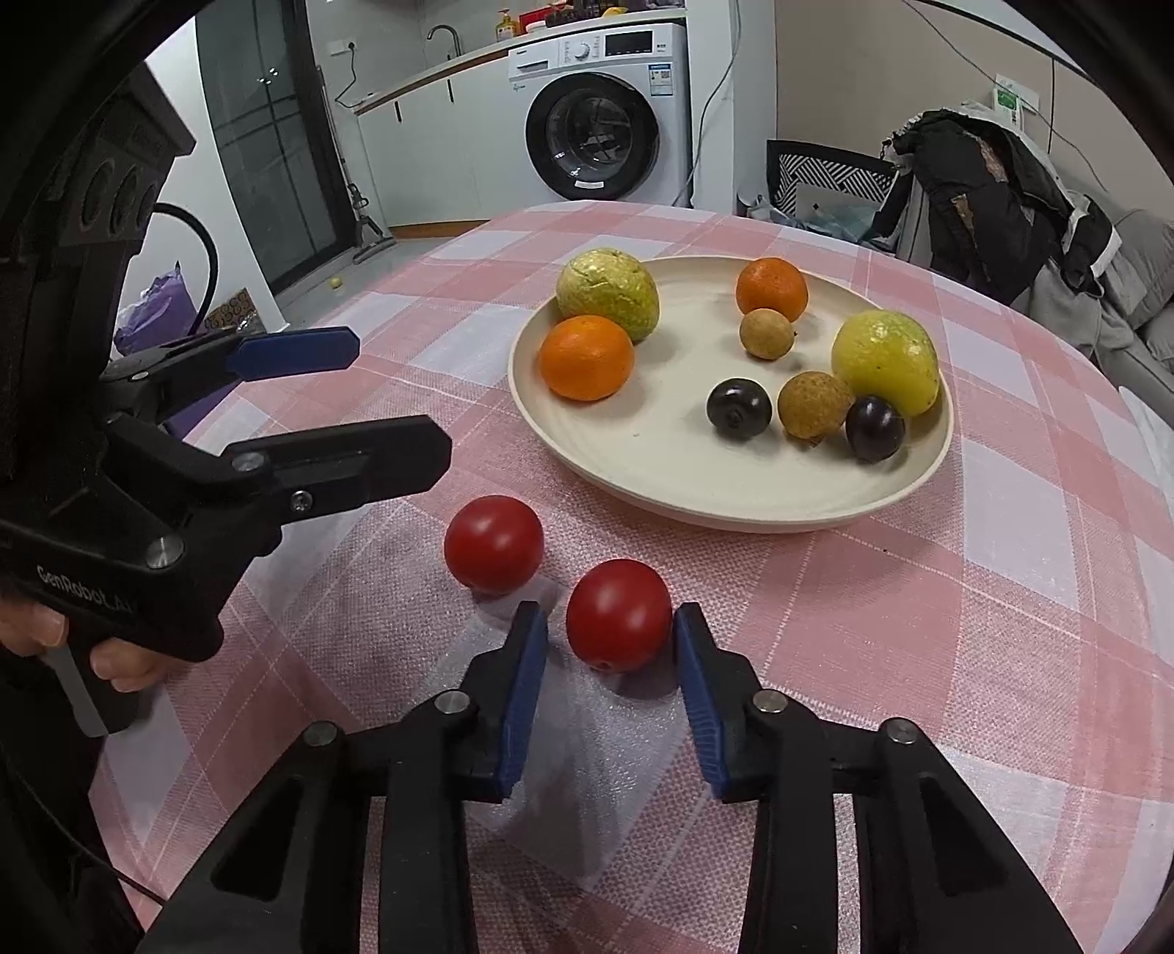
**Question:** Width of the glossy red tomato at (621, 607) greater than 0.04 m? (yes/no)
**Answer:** No.

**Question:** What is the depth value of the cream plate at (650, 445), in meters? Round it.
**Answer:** 0.17 m.

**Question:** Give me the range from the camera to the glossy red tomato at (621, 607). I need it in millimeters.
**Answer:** 111 mm.

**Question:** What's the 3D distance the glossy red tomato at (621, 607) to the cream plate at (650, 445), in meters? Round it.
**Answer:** 0.08 m.

